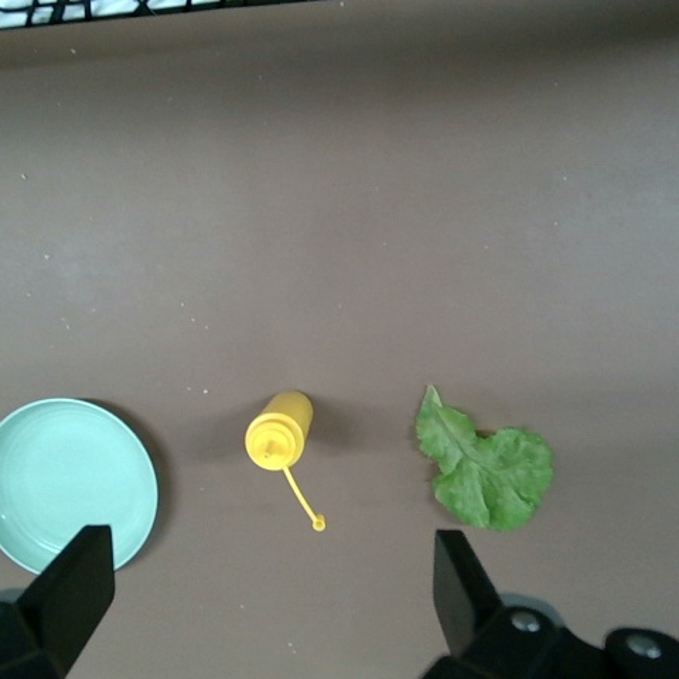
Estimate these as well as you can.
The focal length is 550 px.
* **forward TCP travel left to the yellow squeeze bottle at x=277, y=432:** 268 millimeters
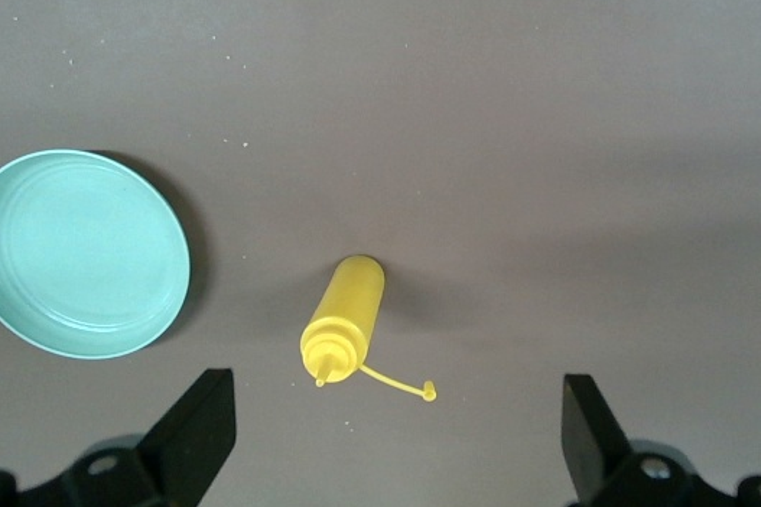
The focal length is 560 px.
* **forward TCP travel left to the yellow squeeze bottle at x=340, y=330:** 219 millimeters
